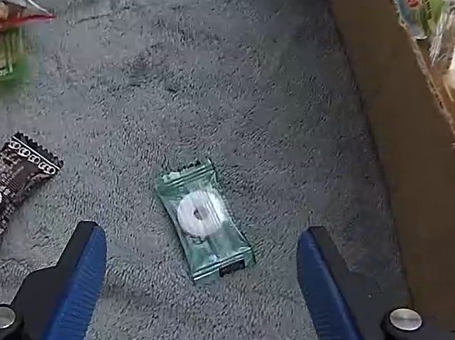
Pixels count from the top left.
Edge to edge, the green mint packet at [216, 249] spans 2.1 centimeters.
From one end to the other, the green mint packet at [216, 249] is roughly 4.5 centimeters.
From the lens, the green mint packet at [216, 249] is about 15.9 centimeters away.
